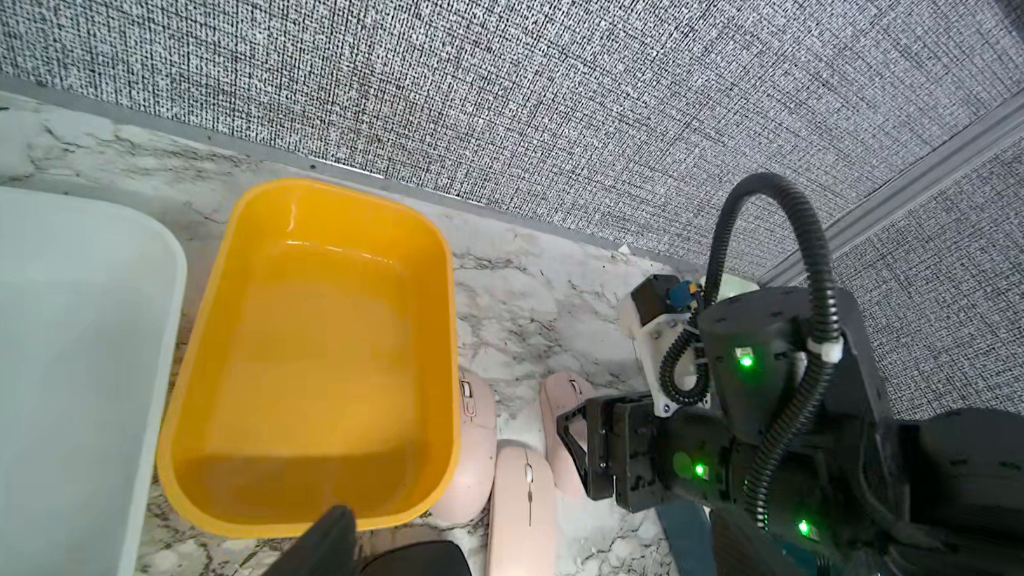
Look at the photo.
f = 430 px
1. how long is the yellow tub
That's around 23.9cm.
